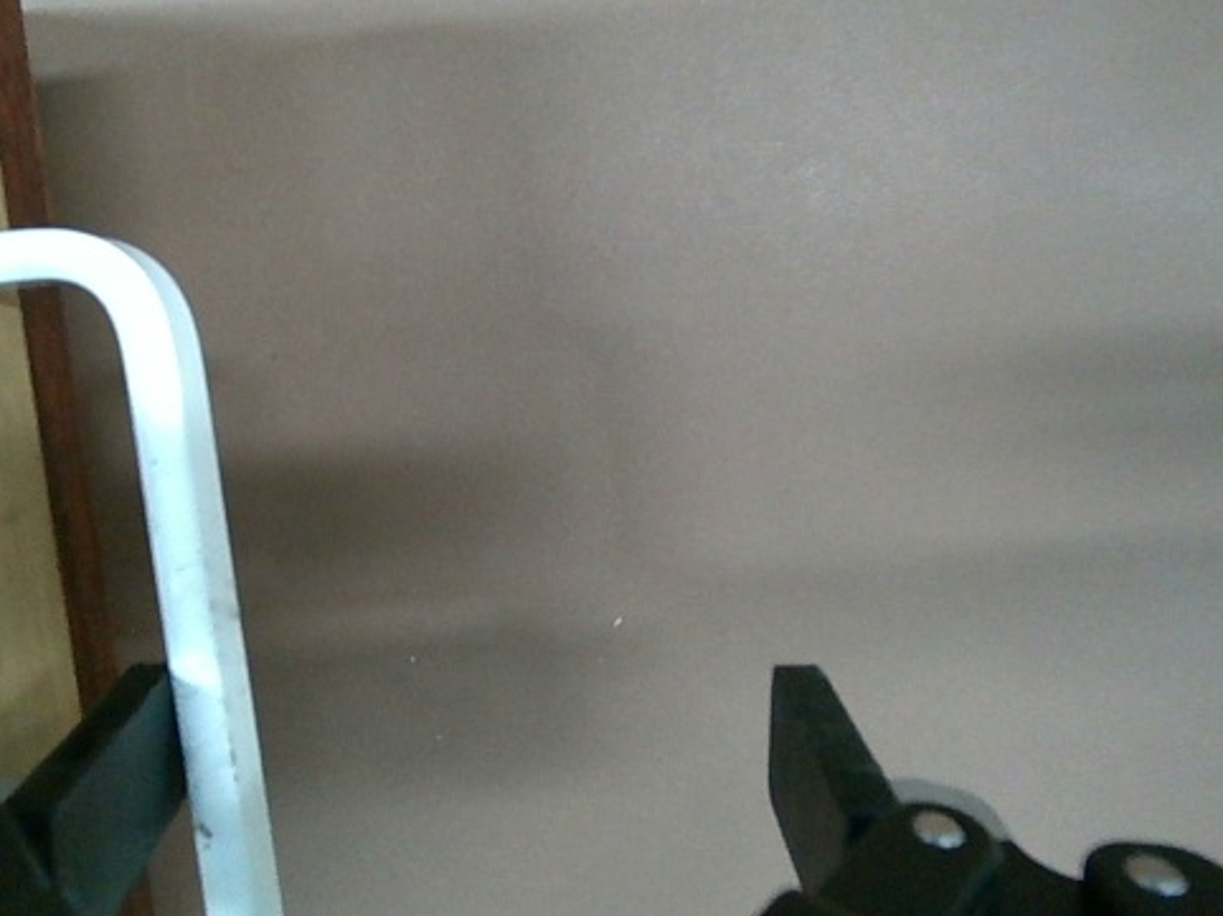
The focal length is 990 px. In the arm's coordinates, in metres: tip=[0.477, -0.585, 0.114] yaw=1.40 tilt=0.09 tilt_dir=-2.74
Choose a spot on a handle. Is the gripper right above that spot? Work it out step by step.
Handle: at (194, 521)
Where the gripper would land: (529, 557)
Error right in the image ≈ -0.036 m
Error up in the image ≈ 0.039 m
Image right, in the arm's axes = (cos(yaw), sin(yaw)) = (cos(1.40), sin(1.40)) = (0.170, 0.985)
Image up, in the arm's axes = (-sin(yaw), cos(yaw)) = (-0.985, 0.170)
Move = error right × image right + error up × image up = -0.036 × (0.170, 0.985) + 0.039 × (-0.985, 0.170) = (-0.045, -0.029) m
New position = tip + move = (0.477, -0.585) + (-0.045, -0.029) = (0.432, -0.614) m
Distance to move = √((-0.045)² + (-0.029)²) = 0.054 m
Lined up (within 0.02 m)? 0.054 ≥ 0.02, so no
